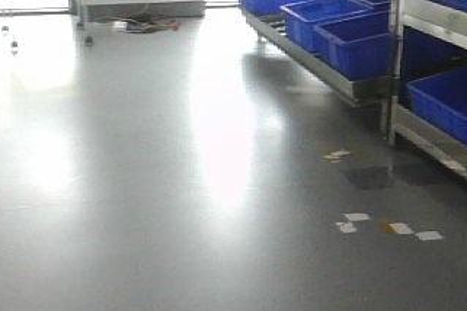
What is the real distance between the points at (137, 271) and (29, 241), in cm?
38.7
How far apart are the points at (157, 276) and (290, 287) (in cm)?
35.0
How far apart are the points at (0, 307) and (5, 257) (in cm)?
23.0
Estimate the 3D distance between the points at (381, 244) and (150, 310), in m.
0.71
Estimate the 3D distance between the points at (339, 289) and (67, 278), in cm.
70.3
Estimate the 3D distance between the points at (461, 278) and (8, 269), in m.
1.21
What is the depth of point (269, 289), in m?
1.82
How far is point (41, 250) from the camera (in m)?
2.03
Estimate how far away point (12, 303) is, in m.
1.77
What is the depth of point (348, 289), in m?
1.80
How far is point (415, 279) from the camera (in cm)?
184.7
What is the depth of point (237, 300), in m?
1.77
